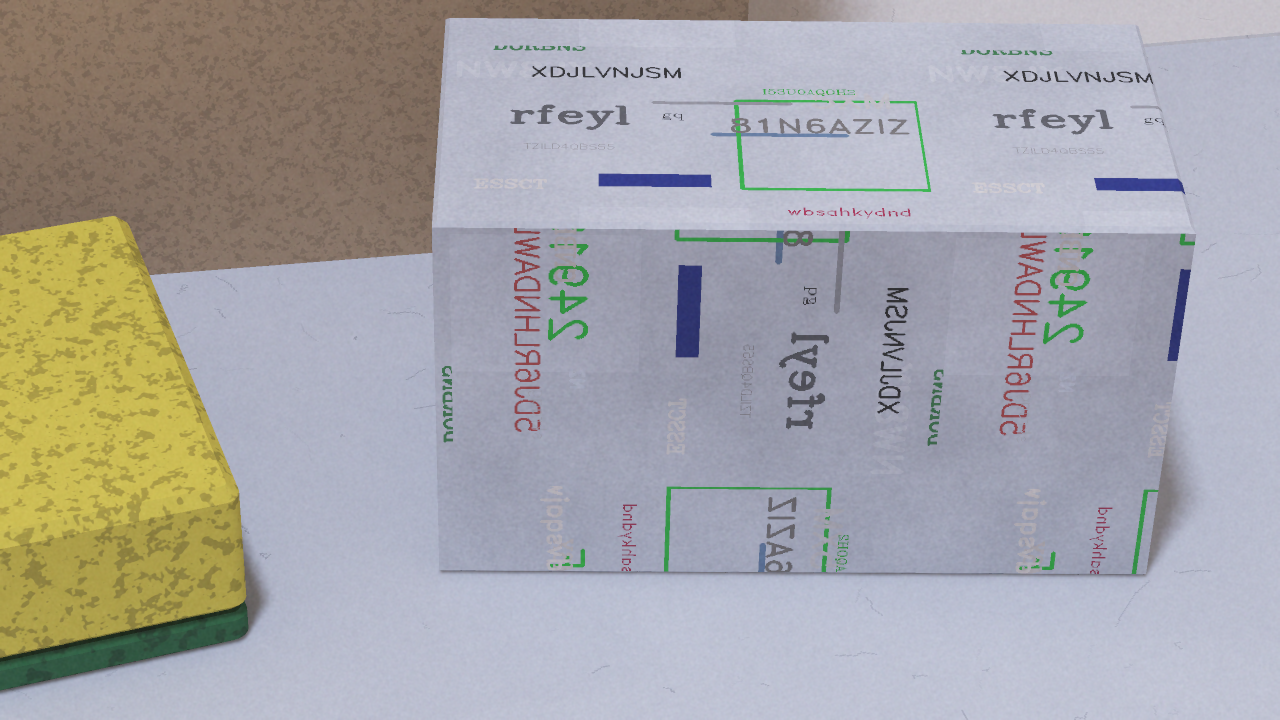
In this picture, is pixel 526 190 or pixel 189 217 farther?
pixel 189 217

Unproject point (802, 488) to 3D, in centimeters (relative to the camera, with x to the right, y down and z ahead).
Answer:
(2.7, 2.1, 53.4)

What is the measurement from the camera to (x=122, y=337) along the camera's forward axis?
21.39 inches

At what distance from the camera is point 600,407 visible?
524mm

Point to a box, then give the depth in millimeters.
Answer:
(802, 296), 511 millimeters

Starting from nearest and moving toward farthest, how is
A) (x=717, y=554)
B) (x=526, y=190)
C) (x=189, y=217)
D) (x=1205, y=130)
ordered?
(x=526, y=190), (x=717, y=554), (x=189, y=217), (x=1205, y=130)

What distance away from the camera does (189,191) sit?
0.60 metres

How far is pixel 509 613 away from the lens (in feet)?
1.76

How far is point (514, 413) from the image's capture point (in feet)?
1.72

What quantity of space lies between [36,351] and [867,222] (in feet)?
0.47

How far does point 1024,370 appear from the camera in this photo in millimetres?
521

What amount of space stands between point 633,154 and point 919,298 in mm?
52

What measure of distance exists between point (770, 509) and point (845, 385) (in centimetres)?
2.8

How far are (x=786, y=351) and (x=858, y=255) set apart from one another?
0.02 meters

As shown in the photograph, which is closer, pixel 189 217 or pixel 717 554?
pixel 717 554

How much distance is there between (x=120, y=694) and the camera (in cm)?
51.8

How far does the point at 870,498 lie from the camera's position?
536 millimetres

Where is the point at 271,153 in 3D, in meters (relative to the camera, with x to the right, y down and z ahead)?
(-0.069, -0.039, 0.603)
